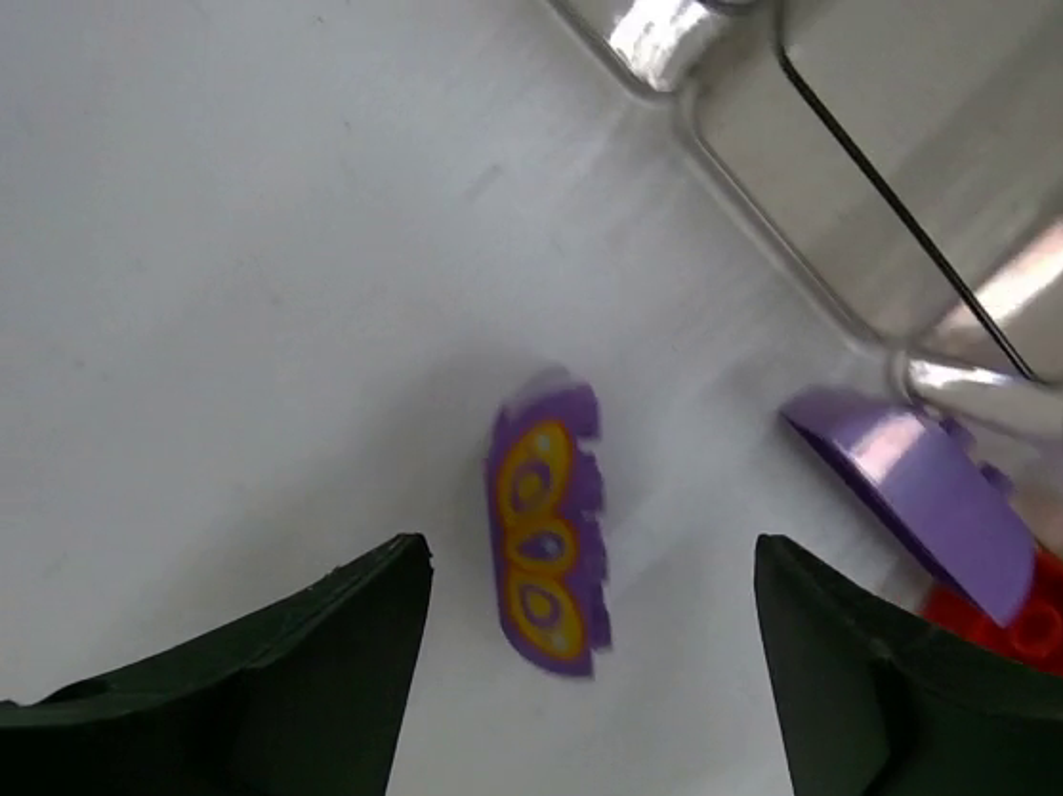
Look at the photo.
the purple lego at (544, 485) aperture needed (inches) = 0.8
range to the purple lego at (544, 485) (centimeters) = 14.8
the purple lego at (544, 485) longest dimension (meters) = 0.066
